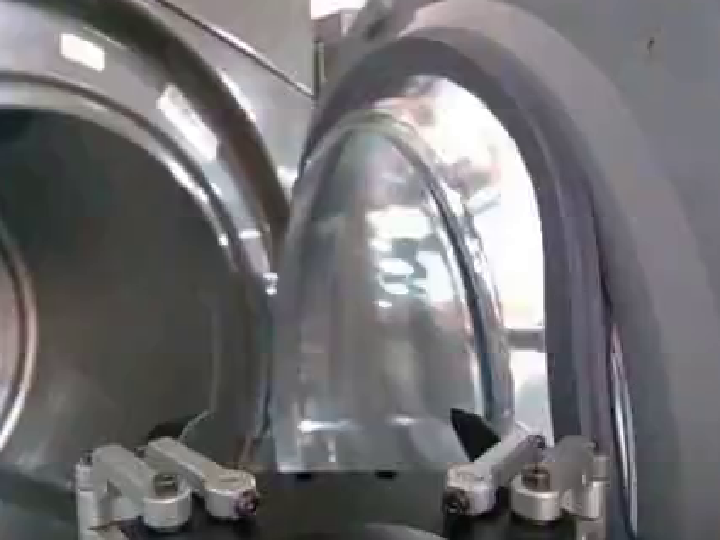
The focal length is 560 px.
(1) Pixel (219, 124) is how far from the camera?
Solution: 0.529 m.
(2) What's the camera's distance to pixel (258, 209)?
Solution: 0.580 m.
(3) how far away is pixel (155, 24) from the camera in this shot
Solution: 0.451 m.
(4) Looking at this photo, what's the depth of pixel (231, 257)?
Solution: 0.573 m.
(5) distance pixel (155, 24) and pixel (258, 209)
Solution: 0.200 m.
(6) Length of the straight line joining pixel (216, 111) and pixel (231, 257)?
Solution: 0.146 m.
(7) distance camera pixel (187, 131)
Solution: 0.502 m.
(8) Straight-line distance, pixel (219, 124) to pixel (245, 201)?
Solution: 0.082 m.
